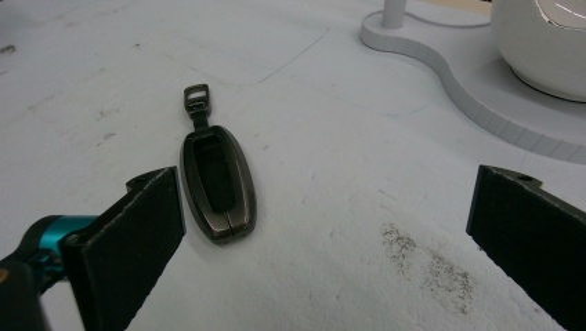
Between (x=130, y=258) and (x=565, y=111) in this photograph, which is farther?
(x=565, y=111)

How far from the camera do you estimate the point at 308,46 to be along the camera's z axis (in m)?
0.302

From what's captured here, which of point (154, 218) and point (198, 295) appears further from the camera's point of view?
point (198, 295)

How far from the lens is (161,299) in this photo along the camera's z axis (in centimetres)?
15.1

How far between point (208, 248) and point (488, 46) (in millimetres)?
280

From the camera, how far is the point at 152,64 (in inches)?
11.71

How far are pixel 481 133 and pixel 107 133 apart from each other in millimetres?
281

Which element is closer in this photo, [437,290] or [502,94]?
[437,290]

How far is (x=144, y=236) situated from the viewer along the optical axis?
7.3 centimetres

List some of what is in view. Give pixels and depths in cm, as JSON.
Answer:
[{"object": "fob", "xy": [216, 182], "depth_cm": 18.3}]

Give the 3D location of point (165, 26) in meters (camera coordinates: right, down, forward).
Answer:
(-0.149, -0.162, 0.350)

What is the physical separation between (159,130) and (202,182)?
81 mm

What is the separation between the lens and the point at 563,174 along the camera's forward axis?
0.185m

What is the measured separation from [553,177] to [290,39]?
0.251m

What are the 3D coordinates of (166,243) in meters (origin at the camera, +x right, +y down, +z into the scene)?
(-0.035, 0.022, 0.082)

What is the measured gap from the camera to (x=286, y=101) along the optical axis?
248 millimetres

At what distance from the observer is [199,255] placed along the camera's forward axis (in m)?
0.166

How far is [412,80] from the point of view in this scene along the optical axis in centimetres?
25.6
